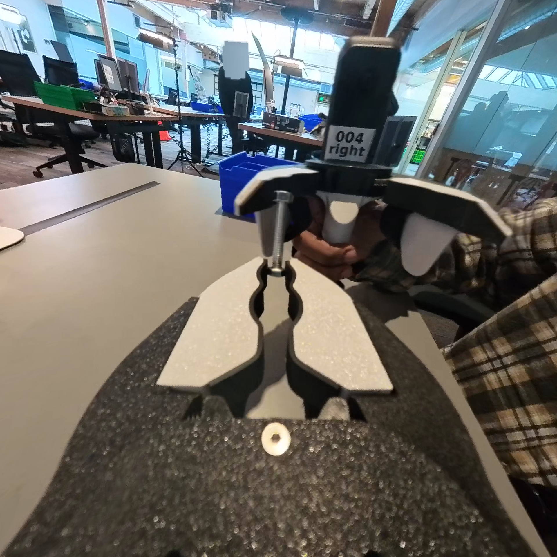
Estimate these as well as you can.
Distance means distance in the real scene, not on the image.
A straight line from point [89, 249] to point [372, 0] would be seven thousand three hundred nineteen millimetres long.
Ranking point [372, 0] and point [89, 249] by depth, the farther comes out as point [372, 0].
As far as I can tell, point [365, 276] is three hundred eleven millimetres from the camera.
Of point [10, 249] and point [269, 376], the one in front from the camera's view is point [269, 376].
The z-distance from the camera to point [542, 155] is two thousand twenty-two millimetres.
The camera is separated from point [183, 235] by four hundred eleven millimetres.
